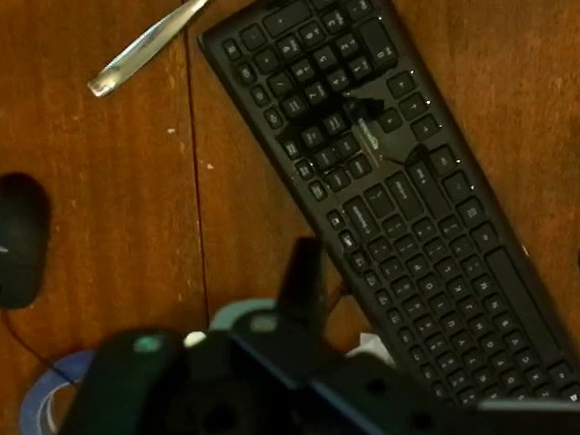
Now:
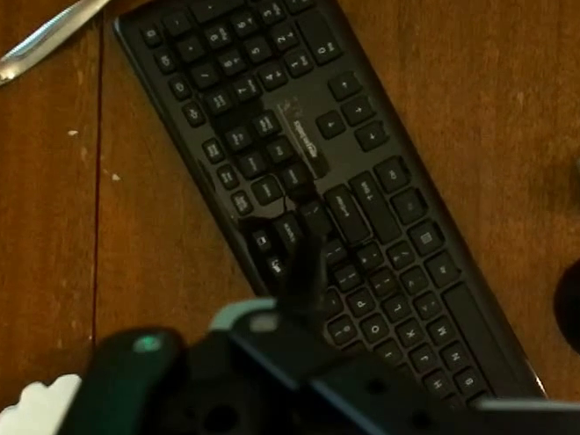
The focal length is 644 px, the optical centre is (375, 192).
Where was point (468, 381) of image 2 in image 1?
[505, 323]
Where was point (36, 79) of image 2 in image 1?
[136, 85]
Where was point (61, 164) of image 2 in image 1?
[164, 157]
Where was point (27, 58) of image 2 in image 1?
[126, 68]
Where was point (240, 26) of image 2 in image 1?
[308, 37]
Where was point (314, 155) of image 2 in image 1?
[376, 147]
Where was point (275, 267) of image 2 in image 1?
[347, 241]
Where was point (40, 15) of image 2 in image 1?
[133, 28]
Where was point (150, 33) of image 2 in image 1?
[231, 49]
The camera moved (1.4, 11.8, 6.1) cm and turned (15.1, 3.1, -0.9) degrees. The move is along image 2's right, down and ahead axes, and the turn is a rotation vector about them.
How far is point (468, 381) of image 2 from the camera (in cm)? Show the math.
Match in image 1: (505, 323)
Lens distortion: small
With the camera's turn undone = (505, 323) rotated by (-15.1, -3.1, 0.9) degrees = (476, 514)
Disparity in y = 514 − 381 = 133 px
Pixels from centre = 514 − 192 = 322 px
Depth = (focal length × move down − pixels from centre × move ahead) ÷ disparity = (644 × 11.8 − 322 × 6.1) ÷ 133 = (7599.2 − 1964.2) ÷ 133 = 5635 ÷ 133 = 42.4 cm
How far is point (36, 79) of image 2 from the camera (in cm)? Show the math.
Match in image 1: (136, 85)
Lens distortion: small
With the camera's turn undone = (136, 85) rotated by (-15.1, -3.1, 0.9) degrees = (98, 251)
Disparity in y = 251 − 79 = 172 px
Pixels from centre = 251 − 192 = 59 px
Depth = (focal length × move down − pixels from centre × move ahead) ÷ disparity = (644 × 11.8 − 59 × 6.1) ÷ 172 = (7599.2 − 359.9) ÷ 172 = 7239.3 ÷ 172 = 42.1 cm
